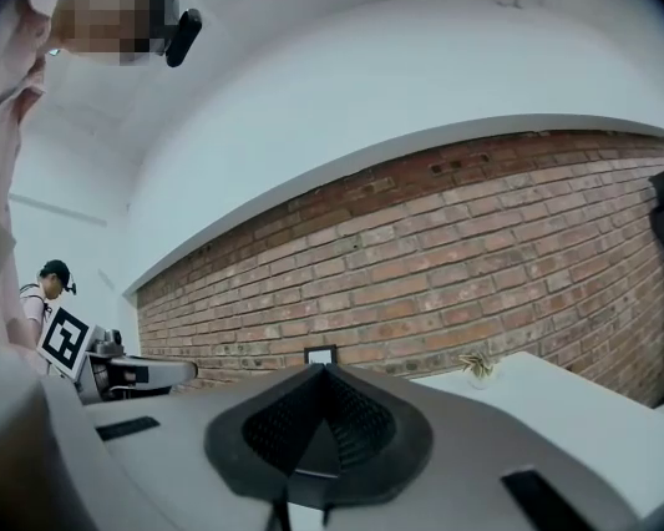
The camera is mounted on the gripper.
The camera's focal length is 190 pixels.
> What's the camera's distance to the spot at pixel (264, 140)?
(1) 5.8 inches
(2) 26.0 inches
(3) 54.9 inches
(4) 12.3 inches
(2)
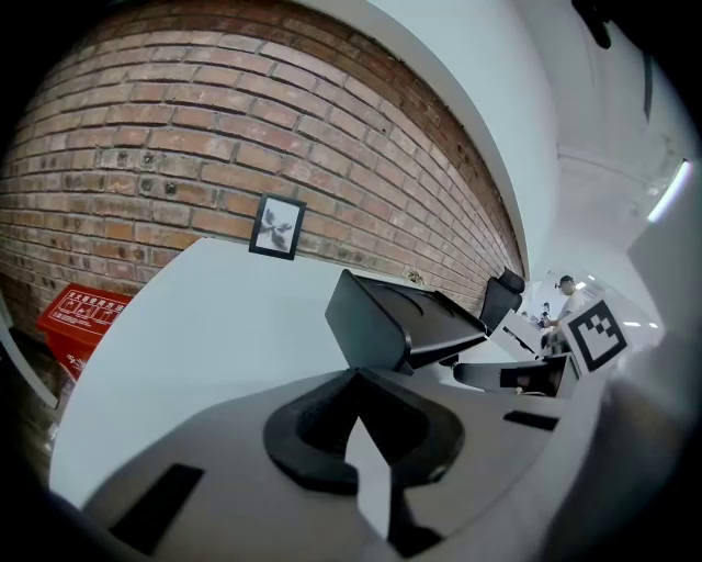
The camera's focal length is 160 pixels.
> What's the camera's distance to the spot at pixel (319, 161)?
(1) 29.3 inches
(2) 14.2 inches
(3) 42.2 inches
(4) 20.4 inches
(2)
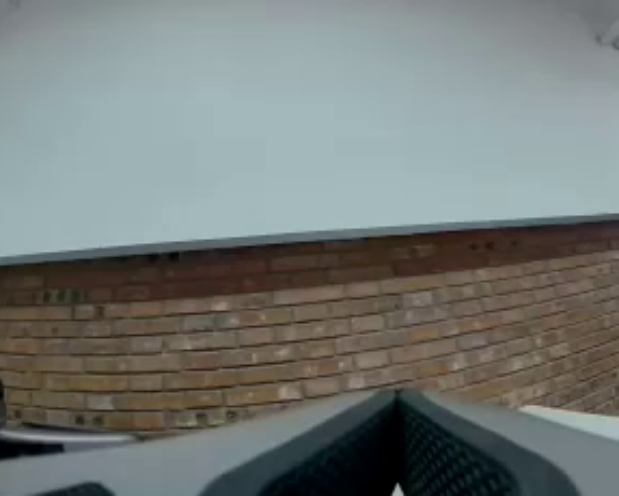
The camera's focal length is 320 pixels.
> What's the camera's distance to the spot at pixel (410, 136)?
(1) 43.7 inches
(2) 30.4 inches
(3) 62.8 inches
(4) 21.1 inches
(1)
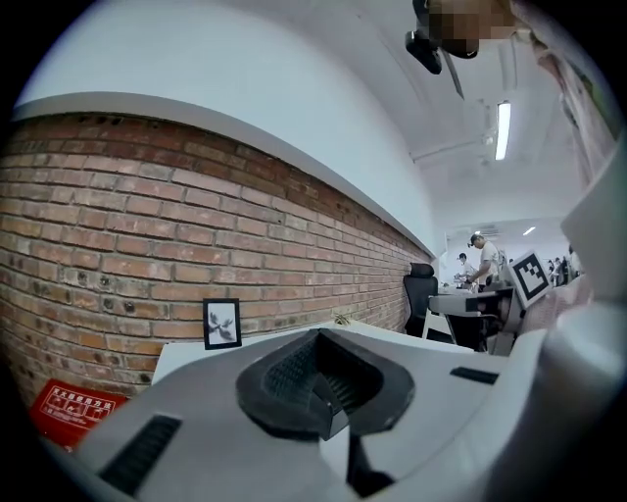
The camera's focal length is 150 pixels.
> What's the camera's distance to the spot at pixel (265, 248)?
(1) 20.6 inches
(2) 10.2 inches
(1)
